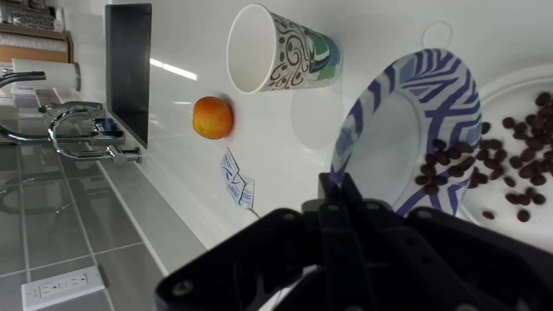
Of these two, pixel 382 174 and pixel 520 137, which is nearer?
pixel 382 174

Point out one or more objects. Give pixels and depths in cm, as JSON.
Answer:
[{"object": "plate", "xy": [384, 143], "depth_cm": 20.0}]

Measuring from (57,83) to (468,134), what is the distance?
239.9 cm

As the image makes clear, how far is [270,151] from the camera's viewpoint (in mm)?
507

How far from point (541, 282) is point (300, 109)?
0.372 m

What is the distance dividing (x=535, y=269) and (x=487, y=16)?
0.242 metres

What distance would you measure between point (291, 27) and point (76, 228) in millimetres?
721

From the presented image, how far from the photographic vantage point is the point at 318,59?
352 mm

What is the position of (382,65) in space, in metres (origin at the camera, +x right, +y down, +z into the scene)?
(0.111, -0.099, 0.337)

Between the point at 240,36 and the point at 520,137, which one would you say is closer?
the point at 520,137

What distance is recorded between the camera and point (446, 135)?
207 millimetres

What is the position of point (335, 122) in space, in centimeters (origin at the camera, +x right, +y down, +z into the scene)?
(7.1, -4.5, 39.5)

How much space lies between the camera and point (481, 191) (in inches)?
10.62

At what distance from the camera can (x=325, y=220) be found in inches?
4.66

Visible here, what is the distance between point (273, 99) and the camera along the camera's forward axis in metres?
0.488

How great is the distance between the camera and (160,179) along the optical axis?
0.941 meters

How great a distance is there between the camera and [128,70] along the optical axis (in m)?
1.114
